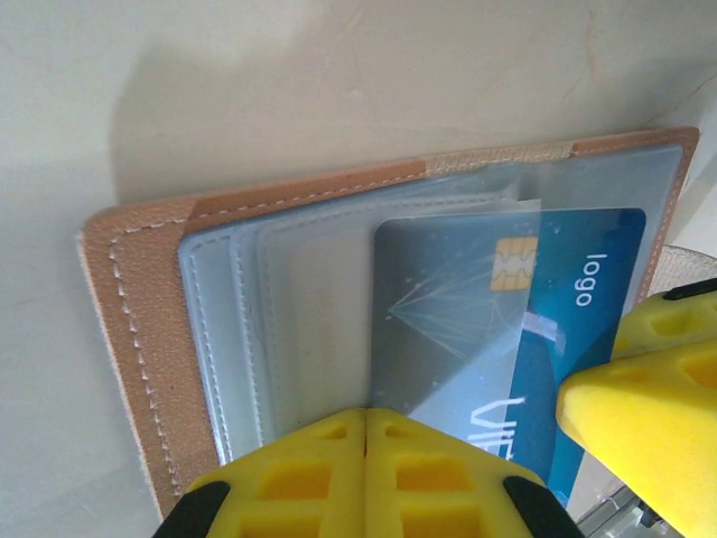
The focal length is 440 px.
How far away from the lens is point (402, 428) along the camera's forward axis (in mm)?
81

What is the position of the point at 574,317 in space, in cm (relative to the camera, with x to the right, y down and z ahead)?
(5.2, 1.2, 10.5)

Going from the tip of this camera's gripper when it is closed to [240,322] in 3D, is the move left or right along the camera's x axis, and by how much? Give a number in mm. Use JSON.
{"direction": "left", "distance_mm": 20}

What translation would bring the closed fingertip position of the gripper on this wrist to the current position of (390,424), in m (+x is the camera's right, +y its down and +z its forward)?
(0.004, -0.006, -0.011)

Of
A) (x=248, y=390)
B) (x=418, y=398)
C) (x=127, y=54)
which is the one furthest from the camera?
(x=418, y=398)

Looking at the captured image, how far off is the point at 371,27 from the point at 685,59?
0.338ft

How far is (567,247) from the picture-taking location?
3.89 inches

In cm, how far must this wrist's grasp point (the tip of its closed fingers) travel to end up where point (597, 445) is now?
5.1

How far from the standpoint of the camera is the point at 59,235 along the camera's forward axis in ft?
0.188

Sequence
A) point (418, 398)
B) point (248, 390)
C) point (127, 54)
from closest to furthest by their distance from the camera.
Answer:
point (127, 54), point (248, 390), point (418, 398)

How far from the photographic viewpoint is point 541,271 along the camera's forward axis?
98 mm

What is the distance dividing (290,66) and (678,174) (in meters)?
0.121

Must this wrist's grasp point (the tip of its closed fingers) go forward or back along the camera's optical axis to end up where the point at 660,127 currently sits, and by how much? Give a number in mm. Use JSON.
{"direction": "forward", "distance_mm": 33}

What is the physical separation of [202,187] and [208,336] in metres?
0.023

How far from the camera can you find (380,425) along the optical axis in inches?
3.22

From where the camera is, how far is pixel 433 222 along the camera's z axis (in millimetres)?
82

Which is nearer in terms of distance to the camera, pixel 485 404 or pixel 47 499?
pixel 47 499

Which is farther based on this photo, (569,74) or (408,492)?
(569,74)

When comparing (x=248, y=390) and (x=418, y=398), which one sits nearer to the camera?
(x=248, y=390)

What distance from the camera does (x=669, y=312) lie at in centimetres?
10.6

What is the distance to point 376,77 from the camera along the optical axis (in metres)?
0.073

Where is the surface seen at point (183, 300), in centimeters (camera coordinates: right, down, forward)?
(-2.6, 0.5, 6.6)

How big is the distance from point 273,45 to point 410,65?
25 millimetres

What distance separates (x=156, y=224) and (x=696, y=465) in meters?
0.100

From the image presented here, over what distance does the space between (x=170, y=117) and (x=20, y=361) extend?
0.040 metres

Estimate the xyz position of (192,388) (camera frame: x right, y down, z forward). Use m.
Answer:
(-0.028, 0.020, 0.073)

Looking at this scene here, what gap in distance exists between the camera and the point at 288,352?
3.01 inches
